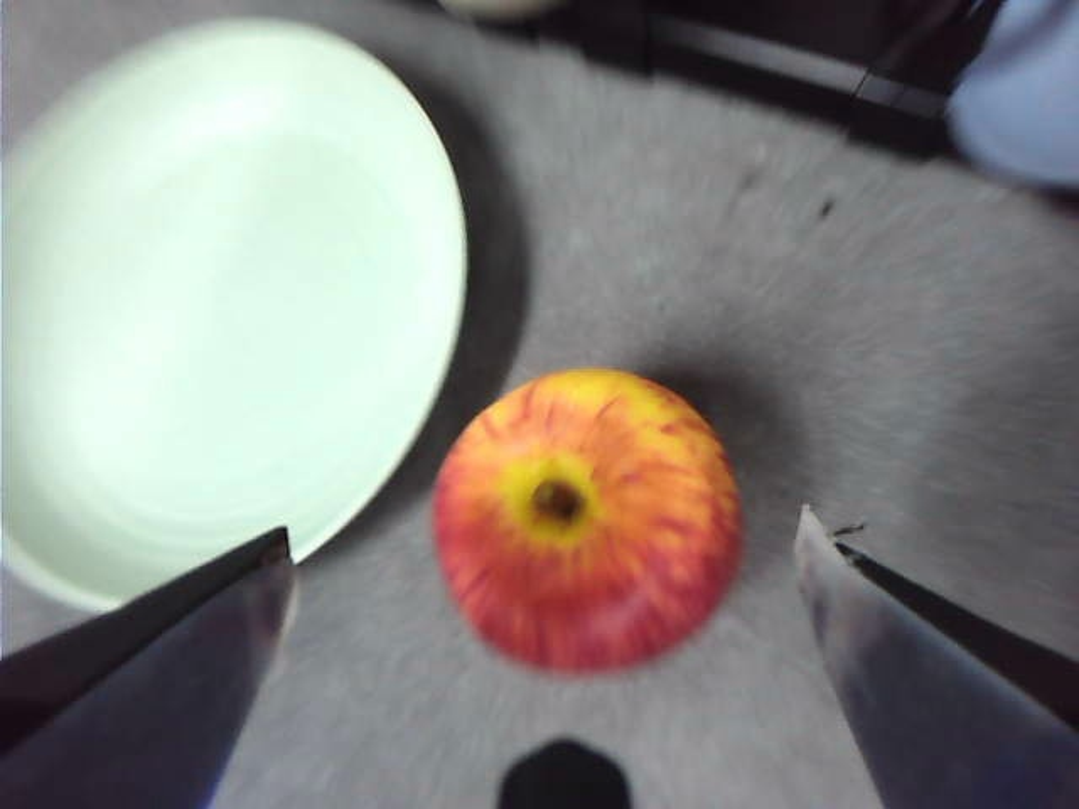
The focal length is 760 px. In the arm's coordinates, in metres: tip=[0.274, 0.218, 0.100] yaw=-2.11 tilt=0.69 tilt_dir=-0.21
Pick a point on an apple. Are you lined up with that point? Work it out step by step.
Apple: at (587, 514)
Where the gripper would land if lowered vertically: (585, 560)
Offset right in the image ~ 0.000 m
Offset up in the image ~ 0.010 m
Image right, in the arm's axes = (cos(yaw), sin(yaw)) = (cos(-2.11), sin(-2.11)) = (-0.513, -0.858)
Image up, in the arm's axes = (-sin(yaw), cos(yaw)) = (0.858, -0.513)
Move = offset right * image right + offset up * image up = 0.000 * (-0.513, -0.858) + 0.010 * (0.858, -0.513) = (0.009, -0.005) m
New position = tip + move = (0.274, 0.218) + (0.009, -0.005) = (0.283, 0.213) m
Length of the move = sqrt(0.009**2 + (-0.005)**2) = 0.010 m
Lined up (within 0.02 m)? 0.010 < 0.02, so yes
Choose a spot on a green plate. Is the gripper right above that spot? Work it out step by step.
Green plate: at (203, 287)
Where the gripper would land if lowered vertically: (585, 560)
Offset right in the image ~ -0.150 m
Offset up in the image ~ 0.100 m
Image right, in the arm's axes = (cos(yaw), sin(yaw)) = (cos(-2.11), sin(-2.11)) = (-0.513, -0.858)
Image up, in the arm's axes = (-sin(yaw), cos(yaw)) = (0.858, -0.513)
Move = offset right * image right + offset up * image up = -0.150 * (-0.513, -0.858) + 0.100 * (0.858, -0.513) = (0.163, 0.077) m
New position = tip + move = (0.274, 0.218) + (0.163, 0.077) = (0.437, 0.295) m
Length of the move = sqrt(0.163**2 + 0.077**2) = 0.180 m
Lined up (within 0.02 m)? 0.180 >= 0.02, so no
